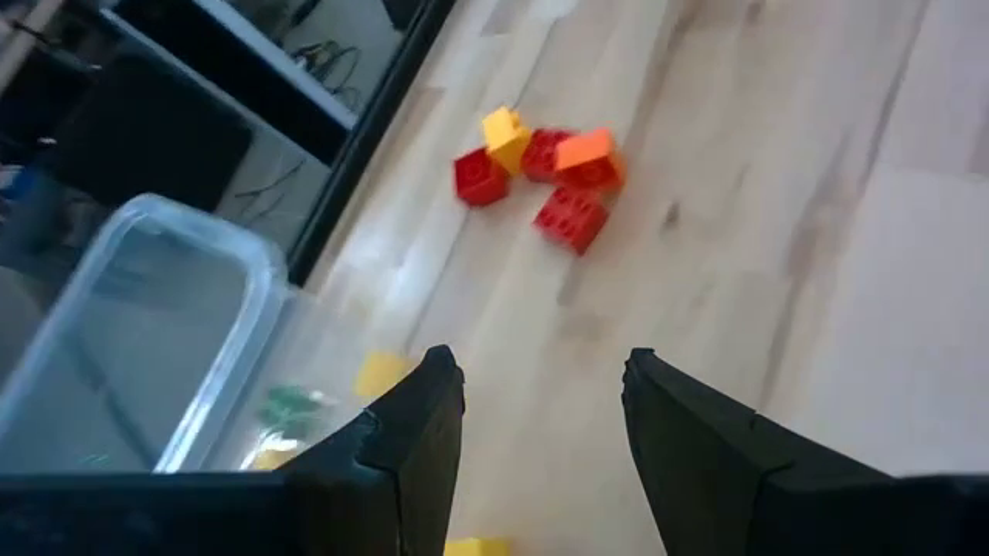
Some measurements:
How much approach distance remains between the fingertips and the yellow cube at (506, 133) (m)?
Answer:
0.244
